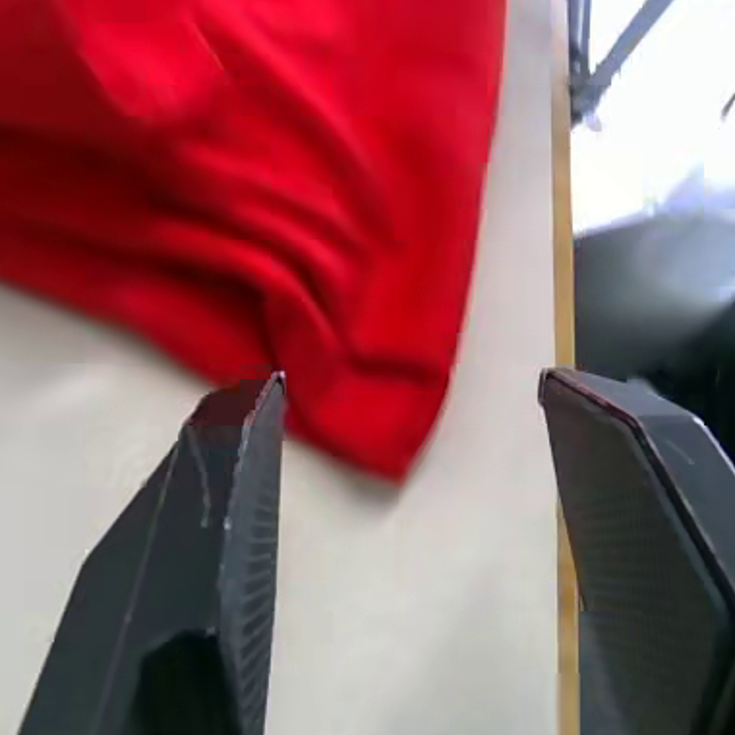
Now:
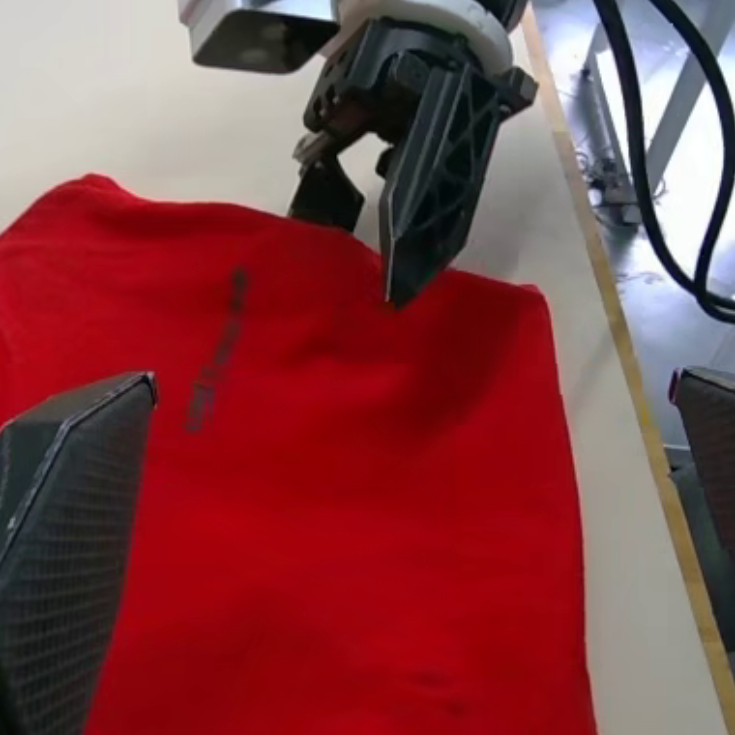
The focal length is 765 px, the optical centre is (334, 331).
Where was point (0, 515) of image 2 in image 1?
on the gripper
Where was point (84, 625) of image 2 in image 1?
on the gripper
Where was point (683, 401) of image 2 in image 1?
on the gripper
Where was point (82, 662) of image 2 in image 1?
on the gripper
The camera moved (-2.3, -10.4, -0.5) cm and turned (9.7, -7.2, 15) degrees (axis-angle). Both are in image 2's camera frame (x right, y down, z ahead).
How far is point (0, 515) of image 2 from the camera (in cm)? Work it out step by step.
Match in image 1: it moves with the camera, so can't triangulate
Estimated depth ~ 6.4 cm
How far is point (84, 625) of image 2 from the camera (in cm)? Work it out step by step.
Match in image 1: it moves with the camera, so can't triangulate
Estimated depth ~ 7.3 cm
